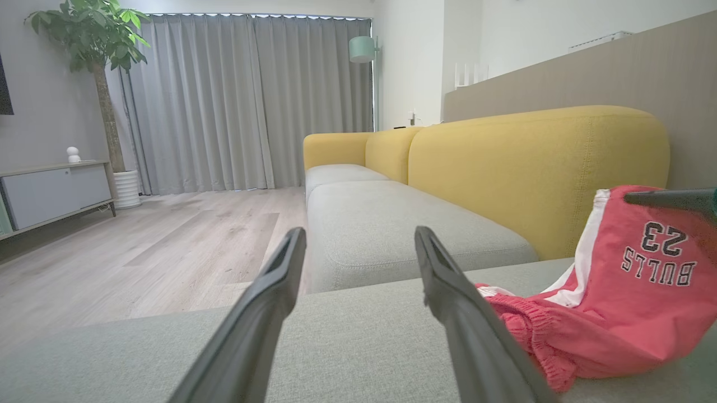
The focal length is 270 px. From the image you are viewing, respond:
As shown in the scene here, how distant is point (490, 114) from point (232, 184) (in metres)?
3.168

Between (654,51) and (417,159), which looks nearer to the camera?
(654,51)

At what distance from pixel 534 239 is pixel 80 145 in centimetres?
359.3

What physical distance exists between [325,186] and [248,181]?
2445mm

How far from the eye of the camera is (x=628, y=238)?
0.955 feet

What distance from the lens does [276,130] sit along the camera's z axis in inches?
138.75

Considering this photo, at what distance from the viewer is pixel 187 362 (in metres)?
0.284

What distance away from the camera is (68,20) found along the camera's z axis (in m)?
2.070

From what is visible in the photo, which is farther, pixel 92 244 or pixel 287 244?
pixel 92 244

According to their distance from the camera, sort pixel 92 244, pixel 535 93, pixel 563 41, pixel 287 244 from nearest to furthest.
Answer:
pixel 287 244 < pixel 535 93 < pixel 563 41 < pixel 92 244

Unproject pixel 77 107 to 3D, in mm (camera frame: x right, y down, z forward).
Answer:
(-2625, -996, 2407)

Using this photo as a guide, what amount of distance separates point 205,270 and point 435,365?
1366mm

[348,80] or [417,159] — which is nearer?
[417,159]

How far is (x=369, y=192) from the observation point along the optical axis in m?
1.223

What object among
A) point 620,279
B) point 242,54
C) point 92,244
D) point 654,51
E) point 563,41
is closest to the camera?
point 620,279

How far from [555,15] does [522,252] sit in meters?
1.332

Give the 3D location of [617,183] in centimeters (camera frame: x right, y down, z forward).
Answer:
(61.0, -7.1, 62.5)

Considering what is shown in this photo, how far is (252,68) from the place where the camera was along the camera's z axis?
129.49 inches

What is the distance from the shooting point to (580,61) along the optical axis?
3.019ft

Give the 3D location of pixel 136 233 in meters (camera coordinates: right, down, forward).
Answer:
(-1.621, 0.141, 1.946)

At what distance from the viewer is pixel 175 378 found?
264 mm

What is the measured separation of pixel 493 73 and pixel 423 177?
2.966ft

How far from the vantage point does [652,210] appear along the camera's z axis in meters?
0.277
